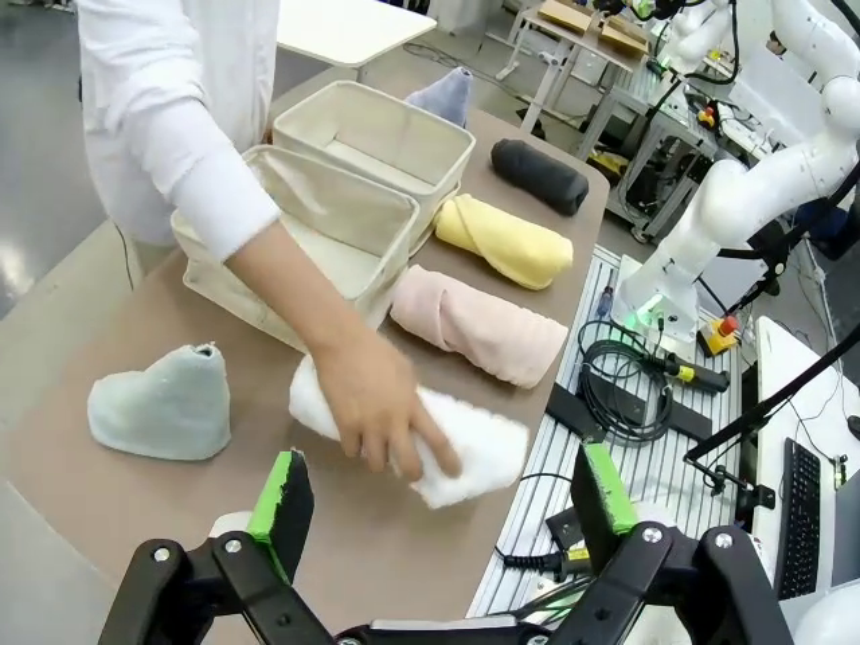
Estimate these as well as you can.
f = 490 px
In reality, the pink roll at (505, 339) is 8.8 cm wide.
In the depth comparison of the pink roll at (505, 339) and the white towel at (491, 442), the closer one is the white towel.
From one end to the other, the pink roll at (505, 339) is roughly 23.4 cm.
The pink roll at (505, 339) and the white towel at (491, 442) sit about 18.9 cm from each other.
